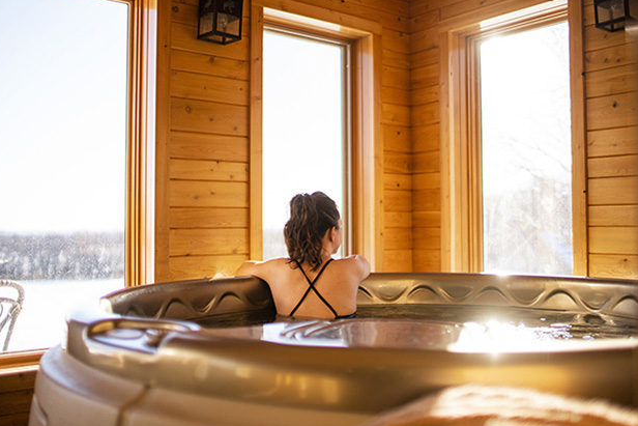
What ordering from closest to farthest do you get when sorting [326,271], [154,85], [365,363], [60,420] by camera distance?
1. [365,363]
2. [60,420]
3. [326,271]
4. [154,85]

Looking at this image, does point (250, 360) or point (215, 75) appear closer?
point (250, 360)

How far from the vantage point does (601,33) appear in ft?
8.76

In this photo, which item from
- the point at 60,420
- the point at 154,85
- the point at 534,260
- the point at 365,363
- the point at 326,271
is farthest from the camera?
the point at 534,260

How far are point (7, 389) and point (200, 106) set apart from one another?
52.4 inches

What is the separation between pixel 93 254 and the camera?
100 inches

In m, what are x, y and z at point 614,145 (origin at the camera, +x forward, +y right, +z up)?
(2.63, 1.26, 0.29)

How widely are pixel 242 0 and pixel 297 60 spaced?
23.7 inches

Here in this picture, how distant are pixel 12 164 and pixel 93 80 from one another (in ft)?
1.59

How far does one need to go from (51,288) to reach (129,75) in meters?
0.94

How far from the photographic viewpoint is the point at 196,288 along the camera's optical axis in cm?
202

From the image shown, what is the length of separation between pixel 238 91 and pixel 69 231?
0.96 meters

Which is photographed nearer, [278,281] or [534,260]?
[278,281]

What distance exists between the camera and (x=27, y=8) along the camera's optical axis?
2351 millimetres

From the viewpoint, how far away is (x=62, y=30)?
244cm

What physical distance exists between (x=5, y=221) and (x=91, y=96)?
1.99 ft

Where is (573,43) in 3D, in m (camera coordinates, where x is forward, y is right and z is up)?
(2.77, 1.15, 0.77)

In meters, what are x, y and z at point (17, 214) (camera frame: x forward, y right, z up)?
(2.31, -1.13, 0.00)

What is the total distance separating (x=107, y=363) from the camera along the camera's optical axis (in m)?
0.85

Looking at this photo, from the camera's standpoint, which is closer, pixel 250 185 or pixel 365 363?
pixel 365 363

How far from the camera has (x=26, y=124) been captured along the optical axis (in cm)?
234

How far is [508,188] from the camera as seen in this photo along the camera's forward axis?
10.5 feet

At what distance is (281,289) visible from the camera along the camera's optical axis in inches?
84.5
